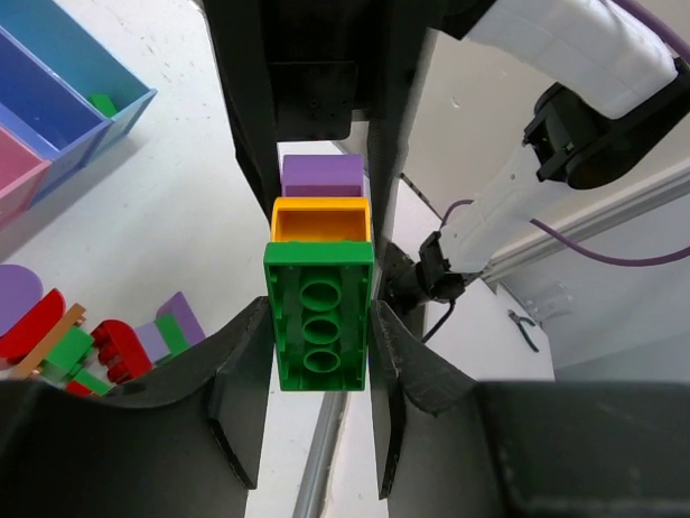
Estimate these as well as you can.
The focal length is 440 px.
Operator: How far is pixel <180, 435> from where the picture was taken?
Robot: Approx. 6.2 centimeters
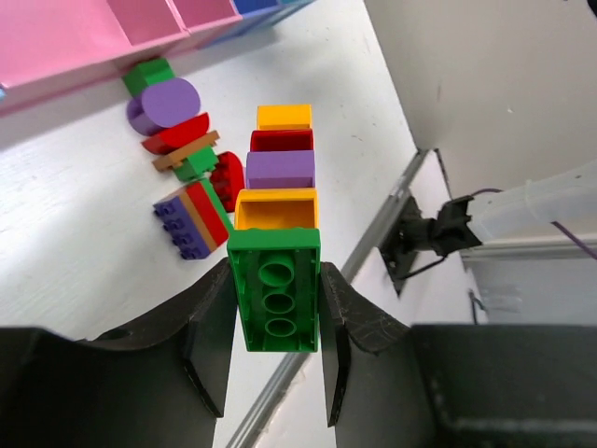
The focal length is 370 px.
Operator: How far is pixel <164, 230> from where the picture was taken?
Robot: Approx. 35.0 centimeters
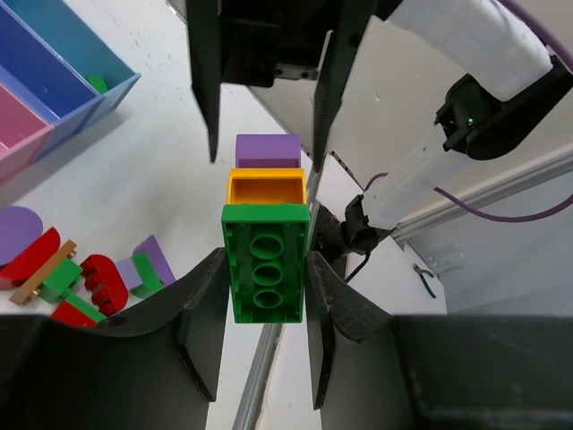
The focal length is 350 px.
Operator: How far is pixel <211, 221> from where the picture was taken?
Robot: Approx. 52.7 centimeters
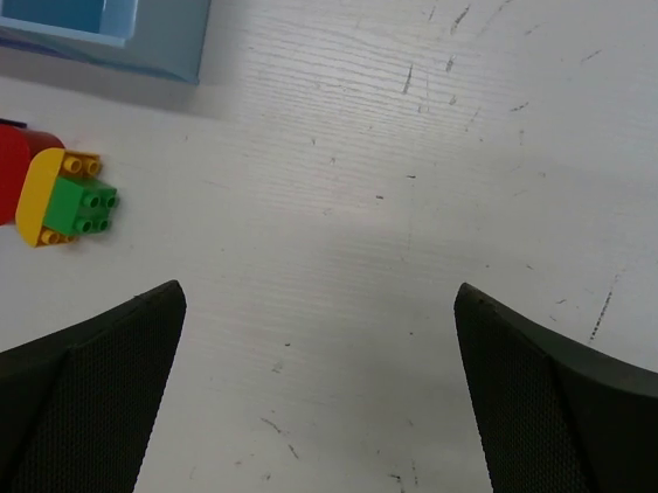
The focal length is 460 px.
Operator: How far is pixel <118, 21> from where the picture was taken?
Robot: Approx. 28.6 centimeters
